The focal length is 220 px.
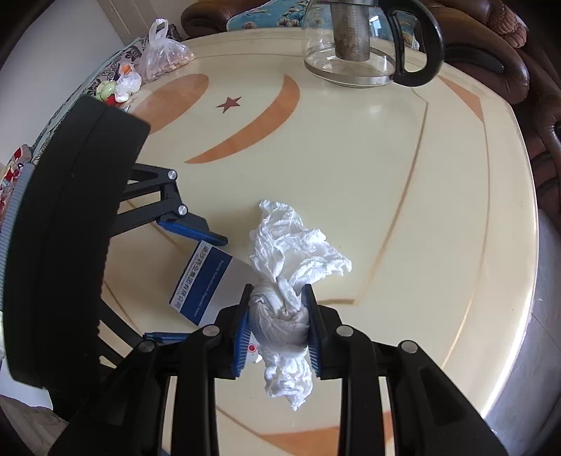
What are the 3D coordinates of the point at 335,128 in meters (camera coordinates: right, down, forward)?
(0.061, -0.114, 0.201)

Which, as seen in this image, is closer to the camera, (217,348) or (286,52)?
(217,348)

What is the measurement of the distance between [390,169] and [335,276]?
11.2 cm

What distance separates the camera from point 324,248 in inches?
5.38

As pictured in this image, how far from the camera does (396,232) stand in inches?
6.12

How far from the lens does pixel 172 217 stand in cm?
14.1

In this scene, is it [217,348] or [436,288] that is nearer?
[217,348]

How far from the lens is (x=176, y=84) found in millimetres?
323

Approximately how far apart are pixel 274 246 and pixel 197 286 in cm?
8.2

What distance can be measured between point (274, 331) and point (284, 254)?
0.163 feet

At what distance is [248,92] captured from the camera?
0.252 meters

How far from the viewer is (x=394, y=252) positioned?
15.1 cm

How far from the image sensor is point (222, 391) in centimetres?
13.9

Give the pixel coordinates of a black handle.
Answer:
[433,44]

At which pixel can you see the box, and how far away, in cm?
[207,276], 17.0 cm

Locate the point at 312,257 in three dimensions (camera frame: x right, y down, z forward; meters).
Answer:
(0.021, 0.013, 0.130)

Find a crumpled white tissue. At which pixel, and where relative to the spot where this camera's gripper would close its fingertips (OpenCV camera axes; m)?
[288, 276], offset (0.005, -0.014, -0.010)

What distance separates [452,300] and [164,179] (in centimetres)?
24.3

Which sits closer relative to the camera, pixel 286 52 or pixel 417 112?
pixel 417 112

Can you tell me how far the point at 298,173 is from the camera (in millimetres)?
190
